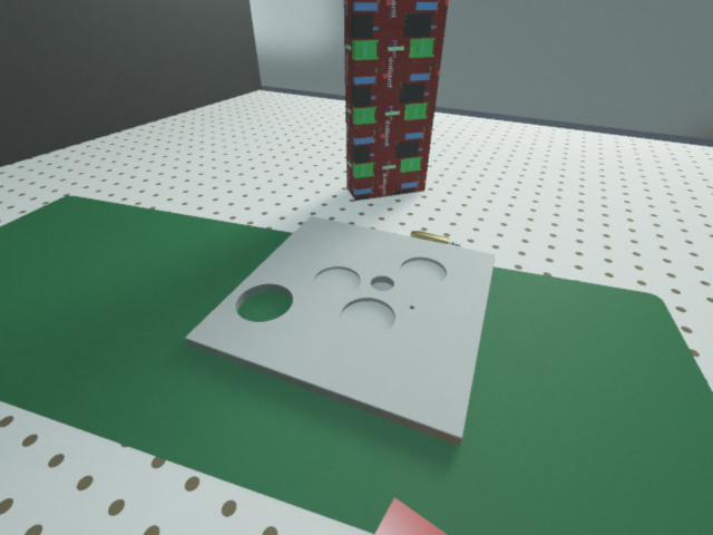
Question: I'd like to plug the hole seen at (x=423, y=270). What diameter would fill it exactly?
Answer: 0.041 metres

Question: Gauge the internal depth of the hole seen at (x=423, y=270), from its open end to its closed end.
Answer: 0.004 metres

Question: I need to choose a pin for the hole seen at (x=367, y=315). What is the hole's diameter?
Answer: 0.042 metres

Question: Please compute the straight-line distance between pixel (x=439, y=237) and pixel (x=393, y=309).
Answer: 0.117 metres

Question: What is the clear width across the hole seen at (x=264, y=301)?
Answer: 0.046 metres

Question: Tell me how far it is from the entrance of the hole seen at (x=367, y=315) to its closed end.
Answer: 0.004 metres

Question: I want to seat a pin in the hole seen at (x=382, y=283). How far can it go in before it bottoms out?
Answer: 0.007 metres

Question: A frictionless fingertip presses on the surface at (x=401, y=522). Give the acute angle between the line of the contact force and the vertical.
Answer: 0 degrees

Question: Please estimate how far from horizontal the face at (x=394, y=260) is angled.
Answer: 1 degree

